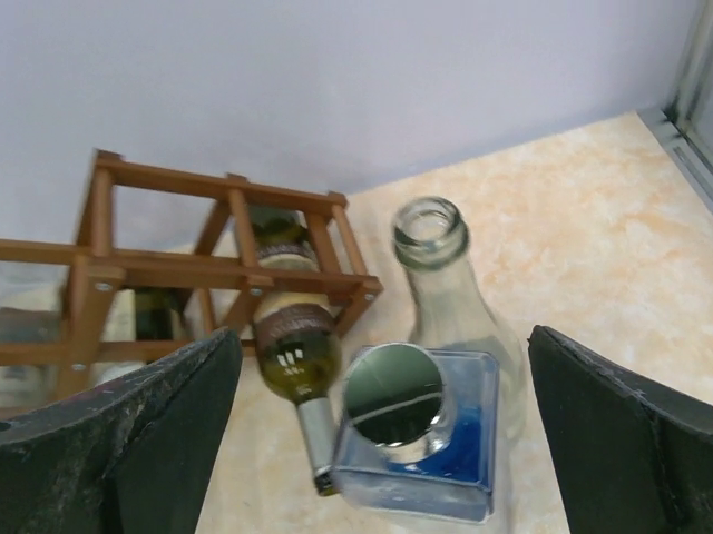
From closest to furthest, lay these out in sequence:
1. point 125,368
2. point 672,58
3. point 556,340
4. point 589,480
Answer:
point 589,480 < point 556,340 < point 125,368 < point 672,58

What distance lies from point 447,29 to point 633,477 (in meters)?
0.48

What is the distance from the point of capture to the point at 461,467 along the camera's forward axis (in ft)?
0.53

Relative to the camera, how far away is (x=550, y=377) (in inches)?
4.98

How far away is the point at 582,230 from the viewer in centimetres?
50.6

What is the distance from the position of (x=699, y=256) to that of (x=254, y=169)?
1.629 ft

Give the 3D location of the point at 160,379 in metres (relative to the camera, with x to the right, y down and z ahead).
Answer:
(-0.040, 0.023, 0.102)

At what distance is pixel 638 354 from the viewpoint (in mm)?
421

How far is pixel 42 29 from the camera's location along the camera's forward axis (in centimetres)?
43.2

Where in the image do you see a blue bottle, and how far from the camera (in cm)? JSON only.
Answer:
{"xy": [461, 444], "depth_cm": 16.7}

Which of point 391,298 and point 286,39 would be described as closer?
point 286,39

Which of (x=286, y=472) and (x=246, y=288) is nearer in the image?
(x=246, y=288)

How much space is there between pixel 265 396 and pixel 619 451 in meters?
0.46

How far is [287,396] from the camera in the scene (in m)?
0.41

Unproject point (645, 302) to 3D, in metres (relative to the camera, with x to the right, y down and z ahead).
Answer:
(0.282, 0.034, 0.444)

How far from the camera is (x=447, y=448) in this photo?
0.543 feet

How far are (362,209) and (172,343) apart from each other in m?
0.28

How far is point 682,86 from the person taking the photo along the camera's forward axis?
0.55 m
